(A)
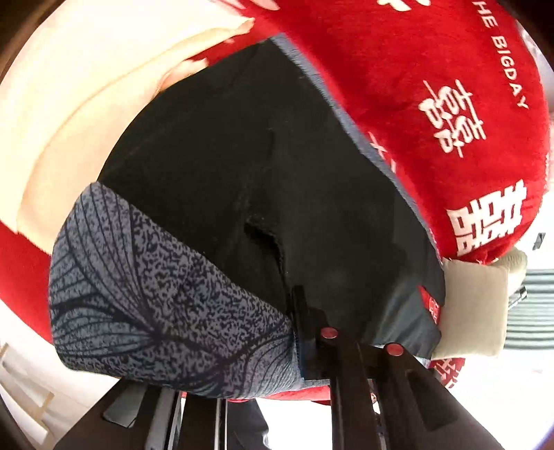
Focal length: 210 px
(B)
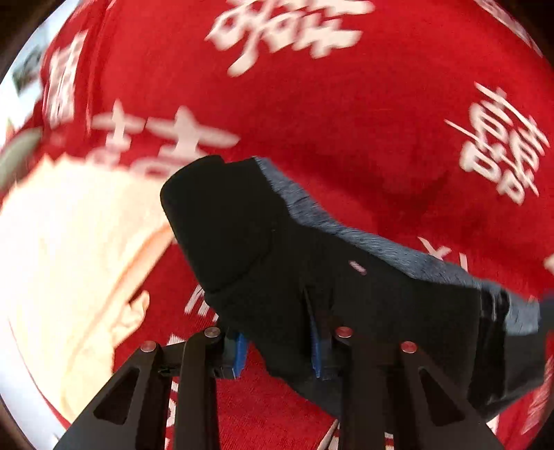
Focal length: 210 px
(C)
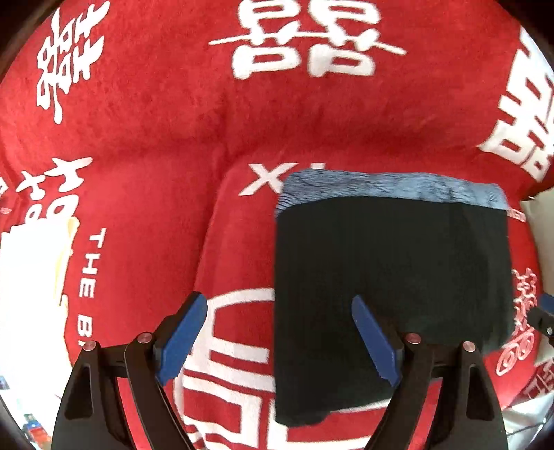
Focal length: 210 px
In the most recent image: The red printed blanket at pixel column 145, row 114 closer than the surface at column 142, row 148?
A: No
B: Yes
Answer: B
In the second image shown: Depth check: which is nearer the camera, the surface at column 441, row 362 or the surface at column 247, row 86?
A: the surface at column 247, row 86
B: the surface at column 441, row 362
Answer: B
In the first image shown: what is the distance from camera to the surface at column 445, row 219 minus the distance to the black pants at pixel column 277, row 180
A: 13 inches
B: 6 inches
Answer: A
